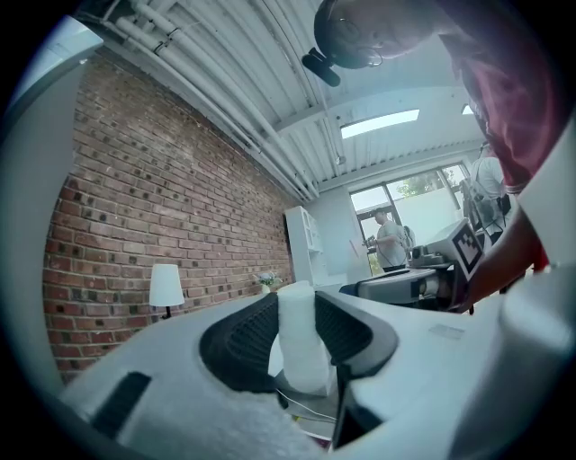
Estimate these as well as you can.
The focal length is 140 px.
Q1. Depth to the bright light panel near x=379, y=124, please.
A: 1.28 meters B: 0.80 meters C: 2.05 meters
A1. A

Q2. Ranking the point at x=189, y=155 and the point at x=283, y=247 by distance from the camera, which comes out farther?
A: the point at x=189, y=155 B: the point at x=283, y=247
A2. B

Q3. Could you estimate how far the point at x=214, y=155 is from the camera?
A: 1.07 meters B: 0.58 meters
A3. A

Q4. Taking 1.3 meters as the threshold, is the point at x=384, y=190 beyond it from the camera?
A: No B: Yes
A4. B

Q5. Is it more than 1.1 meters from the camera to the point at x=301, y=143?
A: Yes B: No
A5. A

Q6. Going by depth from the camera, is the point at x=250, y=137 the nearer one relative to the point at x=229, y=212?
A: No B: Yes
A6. A

